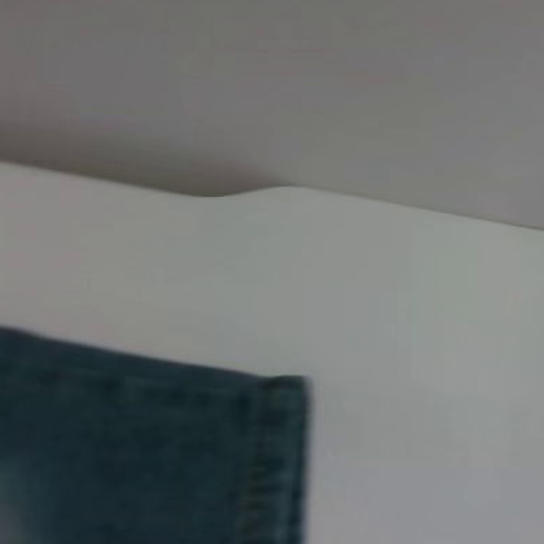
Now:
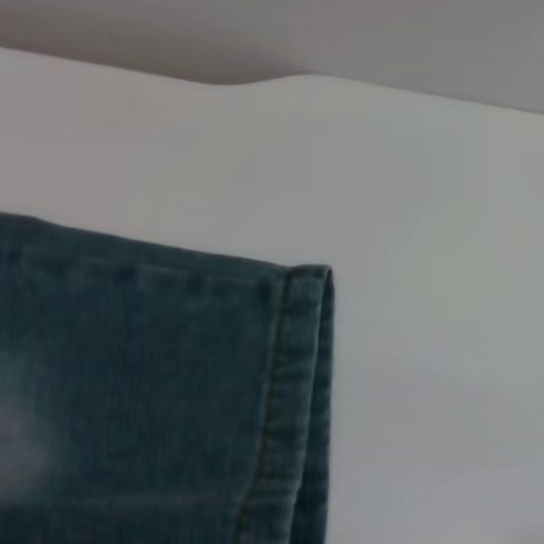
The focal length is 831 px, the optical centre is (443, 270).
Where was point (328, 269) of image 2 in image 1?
[305, 379]
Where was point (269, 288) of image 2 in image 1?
[247, 399]
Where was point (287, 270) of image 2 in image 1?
[265, 381]
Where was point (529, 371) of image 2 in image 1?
[494, 480]
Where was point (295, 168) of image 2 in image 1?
[275, 278]
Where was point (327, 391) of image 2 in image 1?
[302, 502]
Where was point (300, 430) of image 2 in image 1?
[276, 542]
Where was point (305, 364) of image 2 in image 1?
[281, 475]
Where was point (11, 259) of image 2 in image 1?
[3, 370]
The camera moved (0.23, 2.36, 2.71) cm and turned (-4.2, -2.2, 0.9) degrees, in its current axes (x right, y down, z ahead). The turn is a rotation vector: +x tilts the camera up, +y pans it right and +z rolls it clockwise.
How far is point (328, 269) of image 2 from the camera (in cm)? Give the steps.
Match in image 1: (305, 379)
Lens distortion: small
Corrected for the turn = (305, 379) rotated by (4.2, 2.2, -0.9) degrees = (340, 319)
Parallax in y = 319 - 269 = 50 px
Pixels from centre = 319 - 270 = 49 px
Depth = (focal length * move down - pixels from centre * move ahead) / parallax = (831 * 2.36 - 49 * 2.71) / 50 = (1961.16 - 132.79) / 50 = 1828.37 / 50 = 36.6 cm
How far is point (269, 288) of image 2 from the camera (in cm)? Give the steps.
Match in image 1: (247, 399)
Lens distortion: small
Corrected for the turn = (247, 399) rotated by (4.2, 2.2, -0.9) degrees = (283, 339)
Parallax in y = 339 - 288 = 51 px
Pixels from centre = 339 - 270 = 69 px
Depth = (focal length * move down - pixels from centre * move ahead) / parallax = (831 * 2.36 - 69 * 2.71) / 51 = (1961.16 - 186.99) / 51 = 1774.17 / 51 = 34.8 cm
